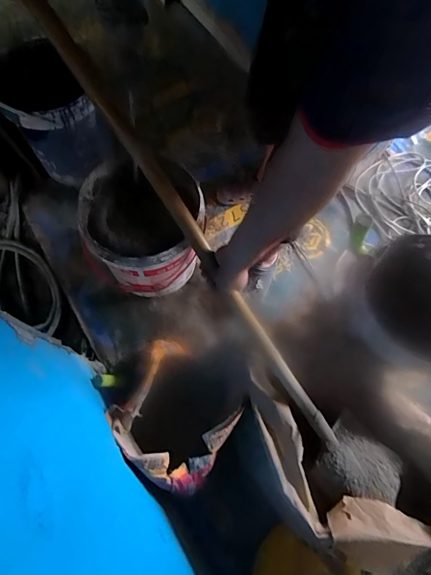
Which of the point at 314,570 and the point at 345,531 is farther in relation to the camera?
the point at 314,570

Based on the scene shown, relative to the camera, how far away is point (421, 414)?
89.7cm

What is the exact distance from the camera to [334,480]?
78.9 centimetres

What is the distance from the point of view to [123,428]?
782 mm

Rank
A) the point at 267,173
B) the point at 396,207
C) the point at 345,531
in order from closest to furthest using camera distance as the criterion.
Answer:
the point at 345,531 < the point at 267,173 < the point at 396,207

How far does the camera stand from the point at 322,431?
83.2 centimetres

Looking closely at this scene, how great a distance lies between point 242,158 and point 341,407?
3.206ft

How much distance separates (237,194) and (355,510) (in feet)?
3.19

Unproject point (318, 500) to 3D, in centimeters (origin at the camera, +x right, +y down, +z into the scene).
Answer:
(21.4, 44.2, 76.2)

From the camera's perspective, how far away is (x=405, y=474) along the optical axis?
2.711 ft

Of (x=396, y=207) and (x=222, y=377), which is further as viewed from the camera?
(x=396, y=207)

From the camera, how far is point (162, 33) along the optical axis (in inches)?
50.76

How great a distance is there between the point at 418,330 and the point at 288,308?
368 millimetres

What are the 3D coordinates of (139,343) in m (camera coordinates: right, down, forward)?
(-0.233, 0.169, 1.087)

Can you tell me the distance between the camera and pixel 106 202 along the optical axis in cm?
94.9

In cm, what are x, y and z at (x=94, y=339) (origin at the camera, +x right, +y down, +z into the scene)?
(-36.8, 15.7, 108.1)

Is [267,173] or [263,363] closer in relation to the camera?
[263,363]

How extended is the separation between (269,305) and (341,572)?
71.3 cm

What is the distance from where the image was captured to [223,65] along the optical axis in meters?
1.41

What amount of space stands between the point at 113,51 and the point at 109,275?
24.61 inches

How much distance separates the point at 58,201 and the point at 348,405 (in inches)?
44.35

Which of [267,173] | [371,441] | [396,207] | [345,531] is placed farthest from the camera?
[396,207]

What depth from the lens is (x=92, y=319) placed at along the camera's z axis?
109.3 cm
